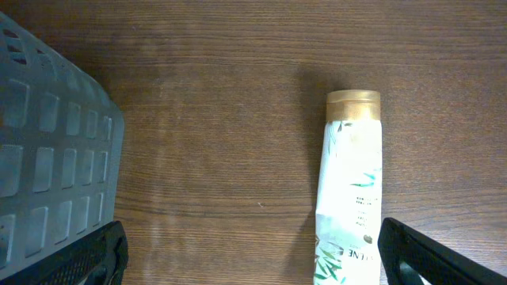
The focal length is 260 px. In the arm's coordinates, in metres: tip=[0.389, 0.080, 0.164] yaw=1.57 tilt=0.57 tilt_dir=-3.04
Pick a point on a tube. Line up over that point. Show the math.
Tube: at (349, 196)
Spot straight below the gripper: (263, 194)
Gap right in the picture ≈ 0.080 m
Gap up in the picture ≈ 0.001 m
Picture right, in the arm's axes = (cos(yaw), sin(yaw)) = (cos(1.57), sin(1.57)) = (0.001, 1.000)
Picture up, in the arm's axes = (-sin(yaw), cos(yaw)) = (-1.000, 0.001)
Move = gap right · picture right + gap up · picture up = 0.080 · (0.001, 1.000) + 0.001 · (-1.000, 0.001) = (-0.001, 0.080) m
New position = tip + move = (0.389, 0.080) + (-0.001, 0.080) = (0.388, 0.160) m
Length of the move = √((-0.001)² + 0.080²) = 0.080 m
Lined up before the move (within 0.02 m)? 0.080 ≥ 0.02, so no
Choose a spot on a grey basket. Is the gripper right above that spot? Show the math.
Grey basket: at (62, 118)
Spot straight below the gripper: (263, 194)
Gap right in the picture ≈ -0.132 m
Gap up in the picture ≈ 0.056 m
Picture right, in the arm's axes = (cos(yaw), sin(yaw)) = (cos(1.57), sin(1.57)) = (0.001, 1.000)
Picture up, in the arm's axes = (-sin(yaw), cos(yaw)) = (-1.000, 0.001)
Move = gap right · picture right + gap up · picture up = -0.132 · (0.001, 1.000) + 0.056 · (-1.000, 0.001) = (-0.056, -0.132) m
New position = tip + move = (0.389, 0.080) + (-0.056, -0.132) = (0.333, -0.052) m
Length of the move = √((-0.056)² + (-0.132)²) = 0.143 m
Lined up (within 0.02 m)? 0.143 ≥ 0.02, so no
